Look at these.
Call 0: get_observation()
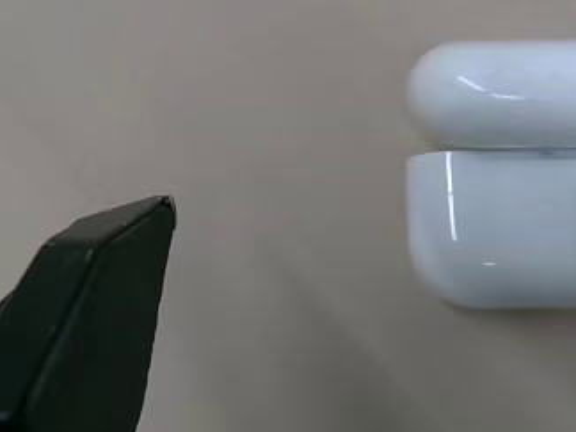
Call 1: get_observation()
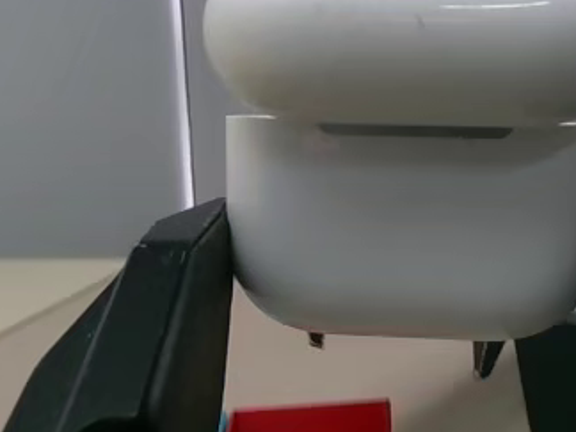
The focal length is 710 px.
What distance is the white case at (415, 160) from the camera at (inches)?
3.4
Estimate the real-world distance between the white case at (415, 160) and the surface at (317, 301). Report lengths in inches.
0.9
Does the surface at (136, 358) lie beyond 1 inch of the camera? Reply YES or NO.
YES.
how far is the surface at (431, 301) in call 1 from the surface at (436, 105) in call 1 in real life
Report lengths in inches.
1.0
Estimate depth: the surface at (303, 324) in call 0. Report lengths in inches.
5.5
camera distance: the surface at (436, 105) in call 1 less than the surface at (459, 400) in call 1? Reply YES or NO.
YES.
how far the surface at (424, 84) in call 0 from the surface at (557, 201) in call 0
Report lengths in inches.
1.3
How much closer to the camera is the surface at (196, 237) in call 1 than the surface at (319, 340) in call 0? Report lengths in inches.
2.1
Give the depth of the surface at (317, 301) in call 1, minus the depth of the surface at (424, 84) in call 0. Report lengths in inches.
-1.3
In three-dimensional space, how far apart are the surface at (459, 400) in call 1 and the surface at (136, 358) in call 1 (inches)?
13.4
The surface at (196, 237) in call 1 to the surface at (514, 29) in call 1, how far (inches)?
1.7
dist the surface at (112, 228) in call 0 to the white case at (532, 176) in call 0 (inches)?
3.2
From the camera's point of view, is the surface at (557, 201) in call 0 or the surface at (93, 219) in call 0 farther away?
surface at (557, 201) in call 0
